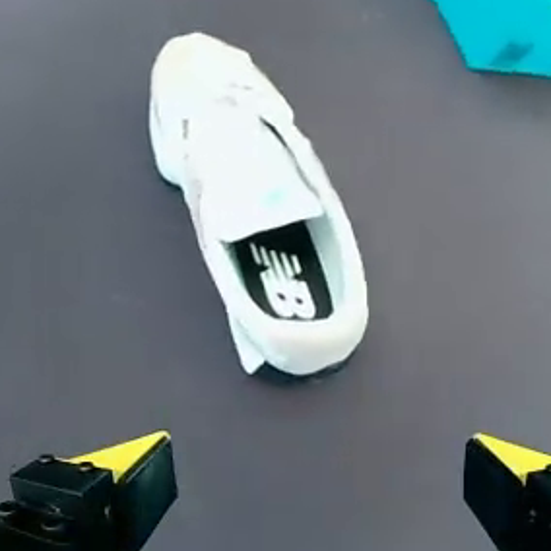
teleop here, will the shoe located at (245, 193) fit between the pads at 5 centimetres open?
Nope.

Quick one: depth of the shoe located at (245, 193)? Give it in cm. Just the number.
23.2

